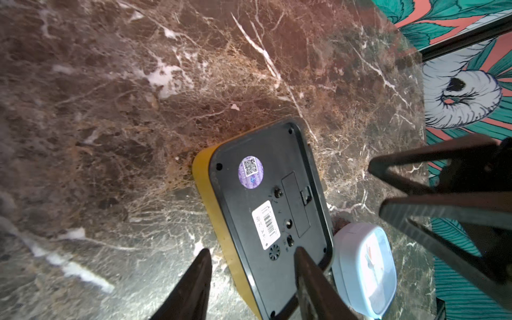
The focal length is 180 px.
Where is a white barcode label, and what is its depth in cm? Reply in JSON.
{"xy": [268, 224], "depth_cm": 14.5}
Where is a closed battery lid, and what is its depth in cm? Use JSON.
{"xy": [295, 204], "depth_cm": 16.3}
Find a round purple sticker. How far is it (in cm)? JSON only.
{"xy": [251, 171], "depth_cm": 13.8}
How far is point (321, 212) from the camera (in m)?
0.18
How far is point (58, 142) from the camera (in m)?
0.11
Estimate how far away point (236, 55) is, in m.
0.18
